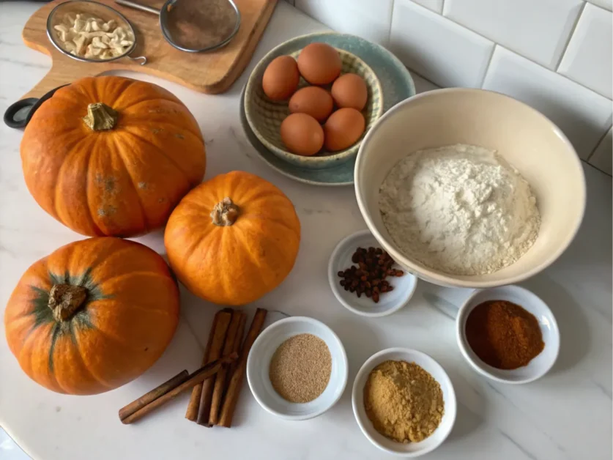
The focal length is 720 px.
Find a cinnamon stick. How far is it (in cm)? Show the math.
Position in the image: (240, 370)
Edge pixels: (223, 425), (261, 308)
Apparent size = √((261 - 223)² + (425 - 308)²) = 123 px
Actual size ≈ 11.6 cm
Distance = focal length × actual size / apparent size = 720 × 11.6 / 123 = 67.9 cm
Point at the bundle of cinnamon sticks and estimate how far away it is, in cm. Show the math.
Position in the image: (210, 376)
Edge pixels: (124, 423), (266, 313)
Apparent size = √((266 - 124)² + (423 - 313)²) = 180 px
Actual size ≈ 17.0 cm
Distance = focal length × actual size / apparent size = 720 × 17.0 / 180 = 68.0 cm
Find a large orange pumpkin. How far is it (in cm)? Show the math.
Position in the image: (112, 155)
Edge pixels: (23, 161), (203, 151)
Apparent size = √((203 - 23)² + (161 - 151)²) = 180 px
Actual size ≈ 17.1 cm
Distance = focal length × actual size / apparent size = 720 × 17.1 / 180 = 68.4 cm
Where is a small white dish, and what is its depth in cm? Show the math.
Position in the image: (264, 365)
Edge pixels: (283, 319), (306, 419)
Apparent size = √((306 - 283)² + (419 - 319)²) = 103 px
Actual size ≈ 9.6 cm
Distance = focal length × actual size / apparent size = 720 × 9.6 / 103 = 67.1 cm
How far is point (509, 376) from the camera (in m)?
0.659
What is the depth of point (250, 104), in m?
0.793
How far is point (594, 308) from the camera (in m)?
0.692
